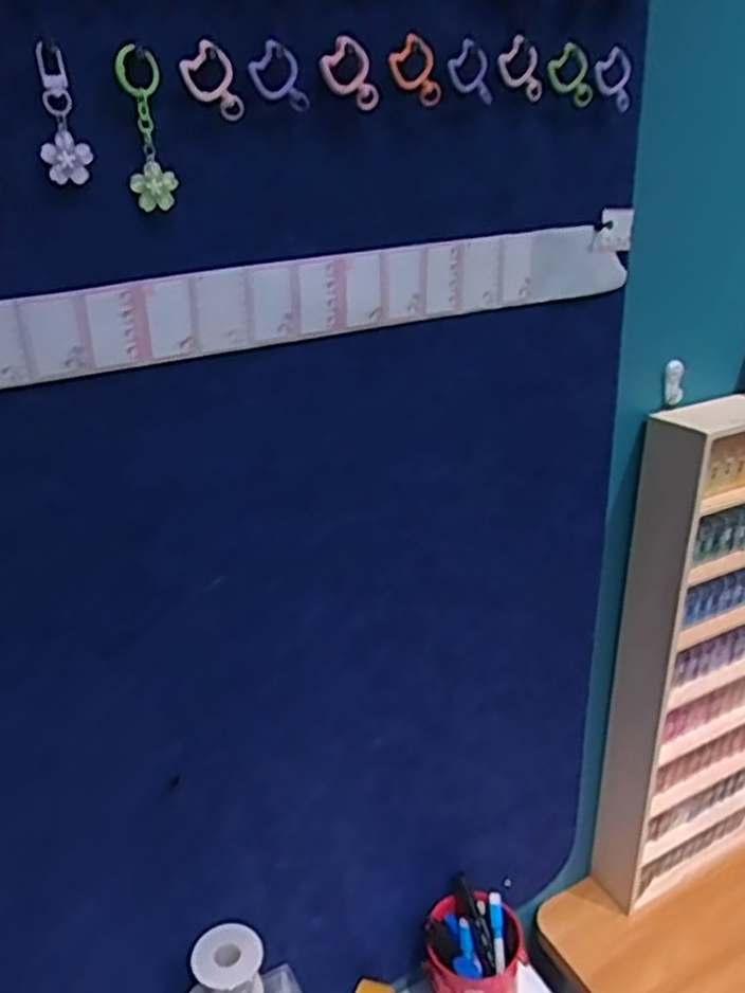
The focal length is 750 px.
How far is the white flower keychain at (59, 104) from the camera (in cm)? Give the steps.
Endpoints: (36, 44), (81, 186)
Actual size ≈ 7.5 cm
Size in the image = √((81 - 36)² + (186 - 44)²) = 149 px
Depth = focal length × actual size / size in the image = 750 × 7.5 / 149 = 37.8 cm
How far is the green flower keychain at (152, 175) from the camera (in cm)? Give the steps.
Endpoints: (136, 43), (157, 211)
Actual size ≈ 8.9 cm
Size in the image = √((157 - 136)² + (211 - 43)²) = 169 px
Depth = focal length × actual size / size in the image = 750 × 8.9 / 169 = 39.5 cm
